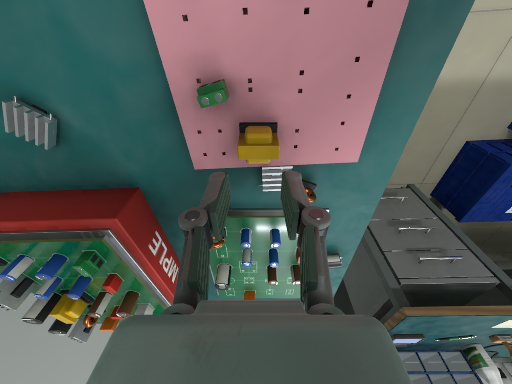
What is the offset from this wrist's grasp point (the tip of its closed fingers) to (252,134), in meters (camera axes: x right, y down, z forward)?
(-0.002, -0.046, 0.009)

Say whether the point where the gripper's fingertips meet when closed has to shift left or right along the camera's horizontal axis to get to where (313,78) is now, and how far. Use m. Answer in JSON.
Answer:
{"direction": "right", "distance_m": 0.043}

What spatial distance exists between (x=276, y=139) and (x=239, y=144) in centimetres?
3.0

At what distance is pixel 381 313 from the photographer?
949 millimetres

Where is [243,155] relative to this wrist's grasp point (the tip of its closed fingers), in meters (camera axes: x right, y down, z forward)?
(-0.009, -0.032, 0.014)

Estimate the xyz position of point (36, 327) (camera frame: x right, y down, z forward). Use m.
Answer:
(-0.432, 0.267, 0.384)

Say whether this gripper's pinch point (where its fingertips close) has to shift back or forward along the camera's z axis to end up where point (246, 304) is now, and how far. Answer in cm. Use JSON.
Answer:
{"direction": "back", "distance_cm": 7.8}

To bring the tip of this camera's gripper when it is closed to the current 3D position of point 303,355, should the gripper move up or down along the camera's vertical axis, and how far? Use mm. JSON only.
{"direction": "down", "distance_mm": 34}

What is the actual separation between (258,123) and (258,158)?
0.032 m

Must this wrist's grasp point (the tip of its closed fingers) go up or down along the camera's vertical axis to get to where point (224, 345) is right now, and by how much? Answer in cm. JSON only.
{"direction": "down", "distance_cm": 3.3}

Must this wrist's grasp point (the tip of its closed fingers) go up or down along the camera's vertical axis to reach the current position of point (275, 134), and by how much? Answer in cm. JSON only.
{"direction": "up", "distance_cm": 5.1}

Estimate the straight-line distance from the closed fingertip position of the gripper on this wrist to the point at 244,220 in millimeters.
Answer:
113

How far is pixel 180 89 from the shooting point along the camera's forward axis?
0.488ft

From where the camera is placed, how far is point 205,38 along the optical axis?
0.129 metres

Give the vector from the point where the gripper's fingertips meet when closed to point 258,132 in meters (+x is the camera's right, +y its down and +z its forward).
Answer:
(0.002, -0.048, 0.011)

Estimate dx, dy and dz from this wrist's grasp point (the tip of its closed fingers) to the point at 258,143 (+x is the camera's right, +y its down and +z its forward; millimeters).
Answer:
(2, -40, 12)

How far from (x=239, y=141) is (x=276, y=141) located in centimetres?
2.9

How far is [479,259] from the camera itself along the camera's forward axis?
82.4 centimetres

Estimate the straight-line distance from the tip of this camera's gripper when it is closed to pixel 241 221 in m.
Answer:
0.115

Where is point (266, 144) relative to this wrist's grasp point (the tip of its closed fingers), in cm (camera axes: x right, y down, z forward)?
(0.8, -3.9, 1.1)
